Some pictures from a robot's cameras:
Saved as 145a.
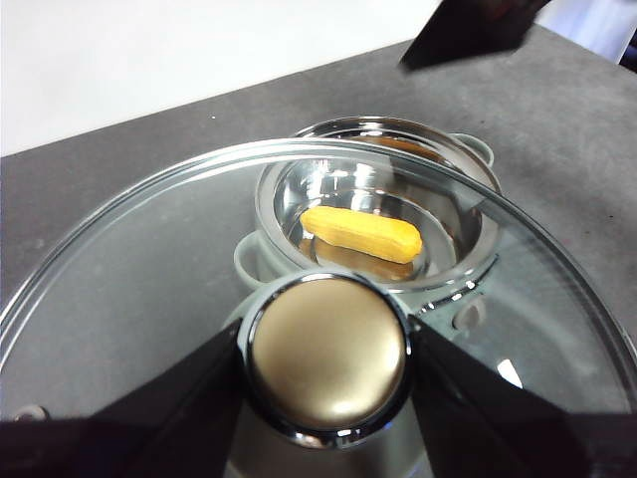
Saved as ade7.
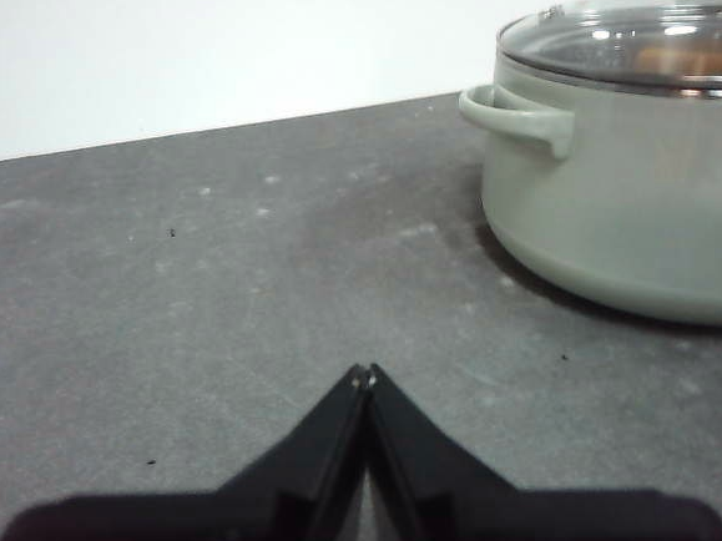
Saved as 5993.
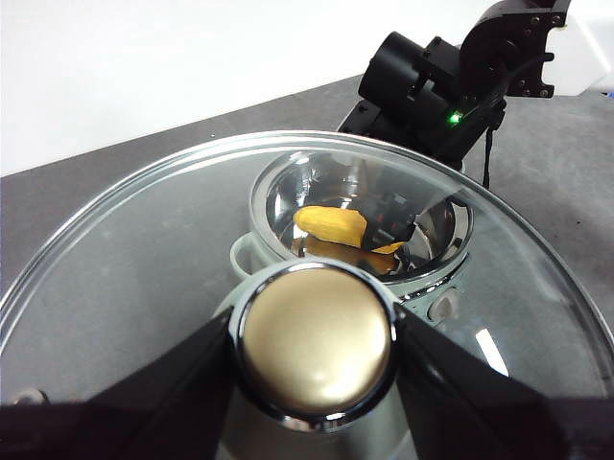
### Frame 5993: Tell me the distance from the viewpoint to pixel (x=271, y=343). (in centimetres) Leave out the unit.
10.3

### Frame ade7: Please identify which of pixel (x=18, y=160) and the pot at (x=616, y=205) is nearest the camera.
pot at (x=616, y=205)

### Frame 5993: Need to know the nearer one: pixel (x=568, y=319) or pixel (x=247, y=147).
pixel (x=568, y=319)

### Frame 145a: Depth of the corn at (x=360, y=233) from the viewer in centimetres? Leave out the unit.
47.7

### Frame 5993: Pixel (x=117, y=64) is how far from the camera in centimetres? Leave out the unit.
68.0

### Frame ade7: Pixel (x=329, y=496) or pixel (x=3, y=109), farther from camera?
pixel (x=3, y=109)

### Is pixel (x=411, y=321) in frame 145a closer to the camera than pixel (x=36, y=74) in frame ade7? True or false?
true

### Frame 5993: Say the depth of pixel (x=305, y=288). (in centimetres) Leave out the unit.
11.2

